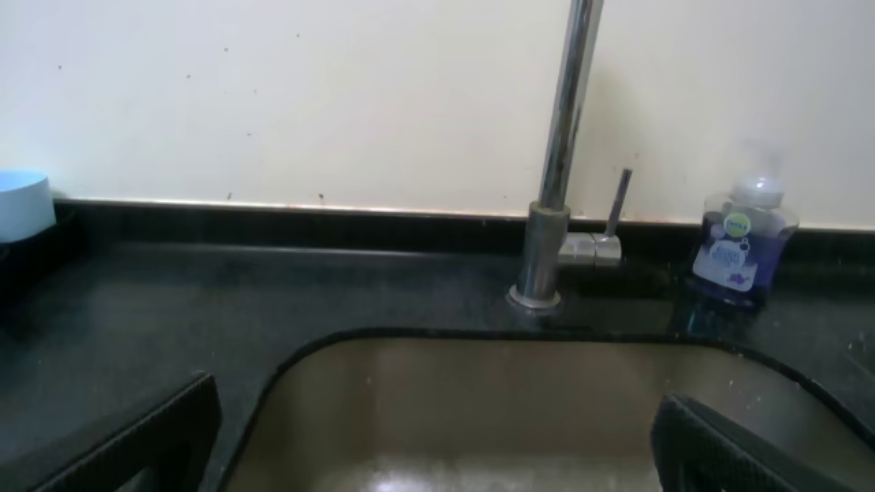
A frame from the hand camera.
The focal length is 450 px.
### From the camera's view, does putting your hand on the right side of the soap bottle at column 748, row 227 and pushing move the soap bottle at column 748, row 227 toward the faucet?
yes

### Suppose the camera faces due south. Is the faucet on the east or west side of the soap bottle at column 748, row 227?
east

